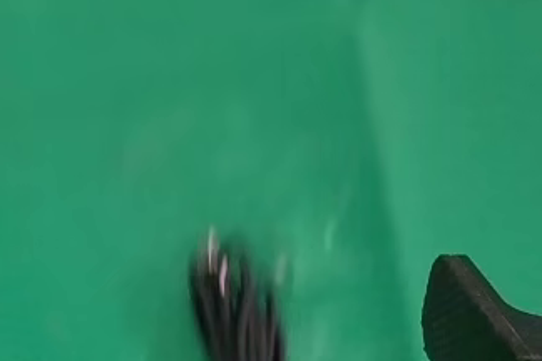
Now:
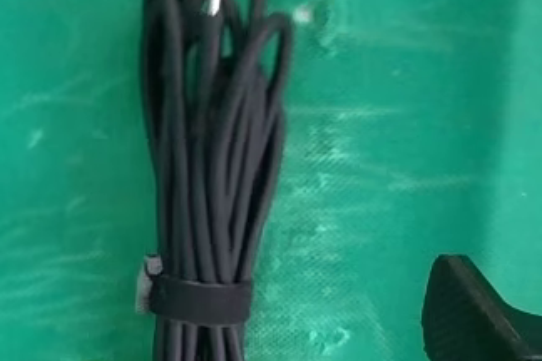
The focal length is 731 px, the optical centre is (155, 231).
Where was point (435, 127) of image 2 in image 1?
[374, 318]
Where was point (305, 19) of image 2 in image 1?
[282, 269]
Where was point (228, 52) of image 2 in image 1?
[241, 296]
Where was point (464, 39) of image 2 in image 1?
[377, 264]
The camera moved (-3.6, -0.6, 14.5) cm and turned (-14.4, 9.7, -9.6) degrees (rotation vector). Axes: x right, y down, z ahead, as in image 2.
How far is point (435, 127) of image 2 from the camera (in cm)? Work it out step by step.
In image 1: (374, 318)
Lens distortion: small
Corrected for the turn = (374, 318) rotated by (14.4, -9.7, 9.6) degrees = (242, 158)
Parallax in x = 242 - 435 = -193 px
Pixels from centre = 242 - 155 = 87 px
Depth = (focal length * move right - pixels from centre * move ahead) / parallax = (731 * (-3.6) - 87 * 14.5) / (-193) = (-2631.6 - 1261.5) / (-193) = -3893.1 / (-193) = 20.2 cm
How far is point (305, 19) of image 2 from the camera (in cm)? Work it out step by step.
In image 1: (282, 269)
Lens distortion: small
Corrected for the turn = (282, 269) rotated by (14.4, -9.7, 9.6) degrees = (165, 95)
Parallax in x = 165 - 305 = -140 px
Pixels from centre = 165 - 155 = 10 px
Depth = (focal length * move right - pixels from centre * move ahead) / parallax = (731 * (-3.6) - 10 * 14.5) / (-140) = (-2631.6 - 145) / (-140) = -2776.6 / (-140) = 19.8 cm
